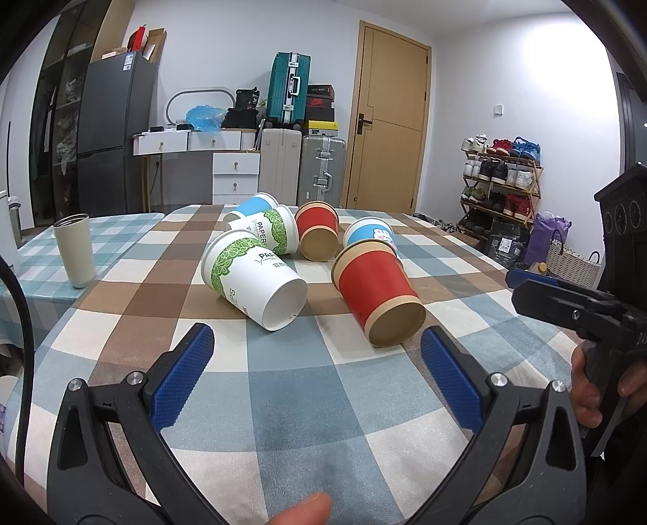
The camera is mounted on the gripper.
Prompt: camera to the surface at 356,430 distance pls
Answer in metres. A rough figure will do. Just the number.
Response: 0.14

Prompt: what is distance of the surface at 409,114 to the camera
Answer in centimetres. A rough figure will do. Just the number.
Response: 290

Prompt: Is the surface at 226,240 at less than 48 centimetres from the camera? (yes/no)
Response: Yes

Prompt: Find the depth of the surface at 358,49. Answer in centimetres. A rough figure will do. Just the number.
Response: 235

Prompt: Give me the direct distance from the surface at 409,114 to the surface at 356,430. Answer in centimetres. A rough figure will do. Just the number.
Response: 370

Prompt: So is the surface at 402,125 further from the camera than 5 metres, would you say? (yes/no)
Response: No

